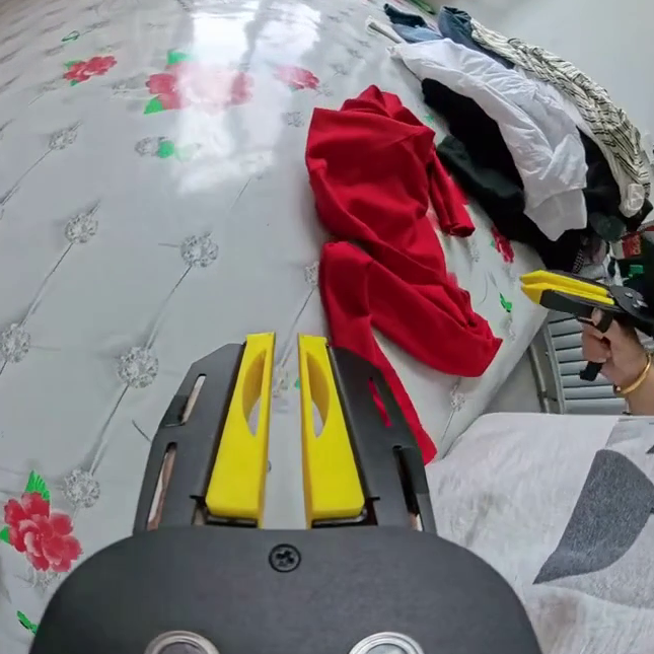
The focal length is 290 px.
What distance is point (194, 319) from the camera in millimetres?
199

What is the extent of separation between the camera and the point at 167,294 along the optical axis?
0.193m

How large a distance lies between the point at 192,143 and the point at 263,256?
141 mm

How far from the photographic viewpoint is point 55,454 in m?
0.129

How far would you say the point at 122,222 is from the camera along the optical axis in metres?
0.184

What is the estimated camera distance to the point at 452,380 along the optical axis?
0.987 feet

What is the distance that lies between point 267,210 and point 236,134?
102mm

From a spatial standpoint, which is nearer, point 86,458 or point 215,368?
point 215,368

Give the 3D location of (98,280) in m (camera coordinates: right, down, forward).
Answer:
(-0.170, -0.037, 0.169)

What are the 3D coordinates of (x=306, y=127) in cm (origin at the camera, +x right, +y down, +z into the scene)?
(-1.8, -24.0, 29.5)

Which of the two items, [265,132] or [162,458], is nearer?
[162,458]

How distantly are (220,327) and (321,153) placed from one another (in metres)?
0.201

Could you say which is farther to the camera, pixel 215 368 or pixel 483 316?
pixel 483 316

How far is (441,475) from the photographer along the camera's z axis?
24.9cm

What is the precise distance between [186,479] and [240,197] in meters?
0.242

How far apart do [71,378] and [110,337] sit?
4.3 cm

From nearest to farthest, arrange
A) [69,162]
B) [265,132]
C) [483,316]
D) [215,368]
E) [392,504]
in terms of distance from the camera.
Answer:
[392,504] < [215,368] < [69,162] < [265,132] < [483,316]

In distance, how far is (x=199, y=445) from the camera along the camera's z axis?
2.66 inches

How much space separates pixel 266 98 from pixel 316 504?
0.396m

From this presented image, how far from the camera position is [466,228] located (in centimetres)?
36.8

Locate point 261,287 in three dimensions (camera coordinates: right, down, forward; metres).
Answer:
(-0.054, -0.033, 0.230)

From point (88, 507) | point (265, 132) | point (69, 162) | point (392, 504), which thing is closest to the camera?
point (392, 504)

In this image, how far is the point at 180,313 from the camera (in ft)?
0.642
